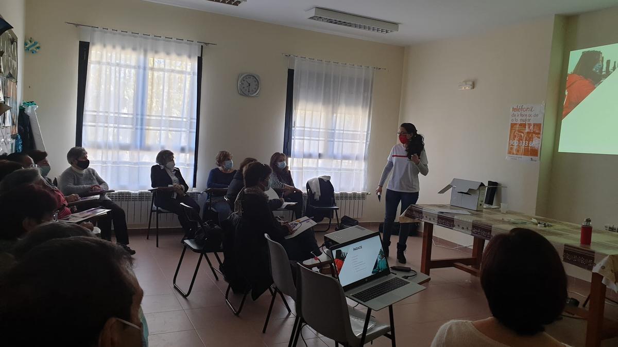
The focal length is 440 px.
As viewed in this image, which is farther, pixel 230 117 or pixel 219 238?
pixel 230 117

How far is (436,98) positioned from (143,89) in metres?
4.12

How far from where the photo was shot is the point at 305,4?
525cm

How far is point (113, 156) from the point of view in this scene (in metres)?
5.47

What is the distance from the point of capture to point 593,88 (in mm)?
4723

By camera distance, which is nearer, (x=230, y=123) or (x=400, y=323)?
(x=400, y=323)

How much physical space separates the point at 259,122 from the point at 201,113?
829mm

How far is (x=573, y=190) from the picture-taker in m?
4.93

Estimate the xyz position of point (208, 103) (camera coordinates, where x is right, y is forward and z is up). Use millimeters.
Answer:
(-1364, 5996, 949)

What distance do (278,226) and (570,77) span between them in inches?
150

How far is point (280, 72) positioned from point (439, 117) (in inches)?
95.4

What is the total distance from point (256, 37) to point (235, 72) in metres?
0.59

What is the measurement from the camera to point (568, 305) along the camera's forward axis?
11.3ft

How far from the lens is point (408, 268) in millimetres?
2773

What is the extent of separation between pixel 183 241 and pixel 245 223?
0.89 metres

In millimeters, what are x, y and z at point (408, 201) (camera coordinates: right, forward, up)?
(1193, 5297, -339)

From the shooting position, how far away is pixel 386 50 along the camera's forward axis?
709 centimetres

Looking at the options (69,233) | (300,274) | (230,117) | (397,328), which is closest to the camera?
(69,233)

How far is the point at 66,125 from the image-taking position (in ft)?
17.5

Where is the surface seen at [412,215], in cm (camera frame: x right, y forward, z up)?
(108, 462, -44)

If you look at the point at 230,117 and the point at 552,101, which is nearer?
the point at 552,101

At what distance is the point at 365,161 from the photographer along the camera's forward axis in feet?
23.1

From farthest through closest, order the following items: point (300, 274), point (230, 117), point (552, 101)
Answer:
point (230, 117) > point (552, 101) > point (300, 274)
